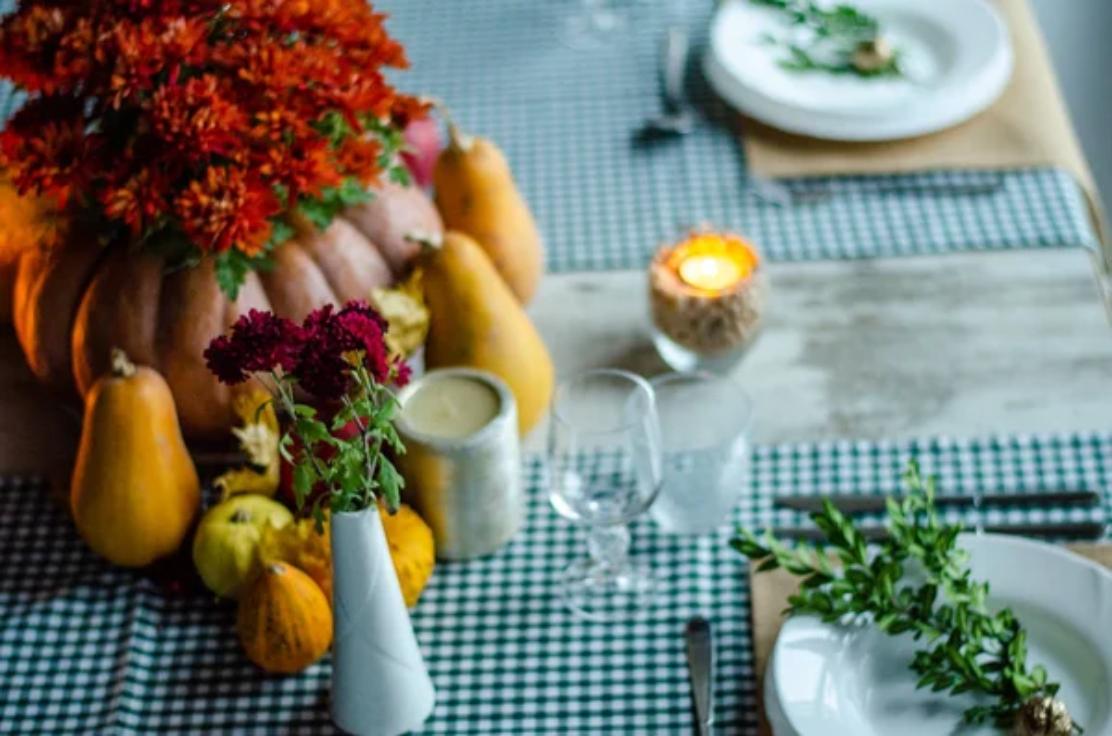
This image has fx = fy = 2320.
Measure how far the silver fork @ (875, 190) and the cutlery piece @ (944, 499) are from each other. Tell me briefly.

The straight-line distance between the silver fork @ (875, 190) and the cutlery piece @ (944, 499) is 0.35 meters.

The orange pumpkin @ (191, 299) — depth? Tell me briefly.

From where the picture was taken, the orange pumpkin @ (191, 299) is about 1.50 meters away.

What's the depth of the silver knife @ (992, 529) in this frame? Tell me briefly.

From the viewpoint of this photo, the silver knife @ (992, 529) is 1.50 meters away.

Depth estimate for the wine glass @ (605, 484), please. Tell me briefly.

The depth of the wine glass @ (605, 484) is 1.51 meters.

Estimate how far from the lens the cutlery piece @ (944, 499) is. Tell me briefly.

From the viewpoint of this photo, the cutlery piece @ (944, 499) is 1.53 meters away.

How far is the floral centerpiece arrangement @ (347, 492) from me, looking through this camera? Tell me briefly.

Relative to the camera, the floral centerpiece arrangement @ (347, 492) sits at a depth of 1.29 meters.

